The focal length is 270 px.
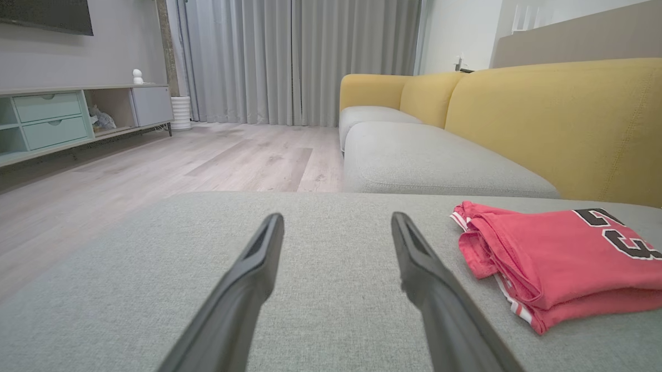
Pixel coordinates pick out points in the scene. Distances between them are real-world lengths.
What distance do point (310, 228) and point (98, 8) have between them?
117.69 inches

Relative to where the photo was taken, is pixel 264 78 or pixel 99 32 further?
pixel 264 78

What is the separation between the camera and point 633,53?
84.1 centimetres

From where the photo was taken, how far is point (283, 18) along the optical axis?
10.892 feet

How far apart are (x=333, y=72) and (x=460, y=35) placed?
1687 mm

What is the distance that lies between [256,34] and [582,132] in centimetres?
355.7

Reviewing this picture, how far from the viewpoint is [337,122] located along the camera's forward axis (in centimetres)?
369.5

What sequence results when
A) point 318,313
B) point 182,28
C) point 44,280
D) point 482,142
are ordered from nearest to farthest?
point 318,313, point 44,280, point 482,142, point 182,28

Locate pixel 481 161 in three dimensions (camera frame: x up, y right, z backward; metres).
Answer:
(0.073, 0.440, -0.787)

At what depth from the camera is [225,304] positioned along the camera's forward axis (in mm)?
64

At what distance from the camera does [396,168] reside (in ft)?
2.38

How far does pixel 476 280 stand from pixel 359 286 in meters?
0.12

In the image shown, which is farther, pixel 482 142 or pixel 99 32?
pixel 99 32

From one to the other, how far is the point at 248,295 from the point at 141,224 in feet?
1.30

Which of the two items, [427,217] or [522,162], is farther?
[522,162]

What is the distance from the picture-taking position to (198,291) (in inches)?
9.67

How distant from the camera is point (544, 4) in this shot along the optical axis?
1.57 metres

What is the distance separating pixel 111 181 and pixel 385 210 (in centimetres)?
173.4

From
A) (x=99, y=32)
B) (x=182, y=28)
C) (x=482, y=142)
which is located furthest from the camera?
(x=182, y=28)

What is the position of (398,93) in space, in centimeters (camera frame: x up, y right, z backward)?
(91.8, 66.8, -272.1)

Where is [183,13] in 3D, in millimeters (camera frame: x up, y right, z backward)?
(2099, -1794, -3335)

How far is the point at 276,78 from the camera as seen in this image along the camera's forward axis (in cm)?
354.5

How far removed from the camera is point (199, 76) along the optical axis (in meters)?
3.56
